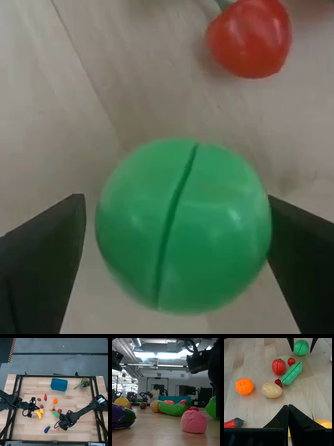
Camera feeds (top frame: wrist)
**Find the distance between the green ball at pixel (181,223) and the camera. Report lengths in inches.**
The depth is 3.0 in.

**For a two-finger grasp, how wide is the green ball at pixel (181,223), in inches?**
Best guess: 1.9 in.

